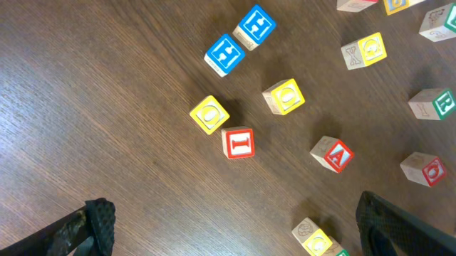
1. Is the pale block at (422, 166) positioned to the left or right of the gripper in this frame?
To line up with the pale block at (422, 166), the gripper must shift right.
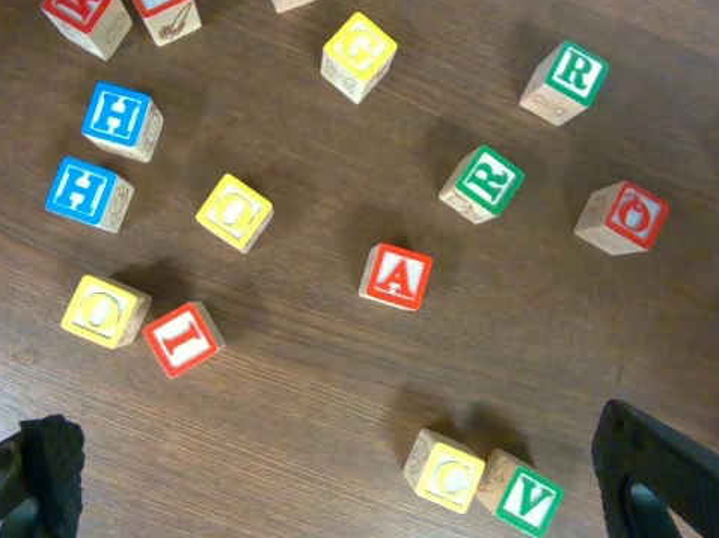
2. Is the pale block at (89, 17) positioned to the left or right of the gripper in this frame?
To line up with the pale block at (89, 17), the gripper must shift left.
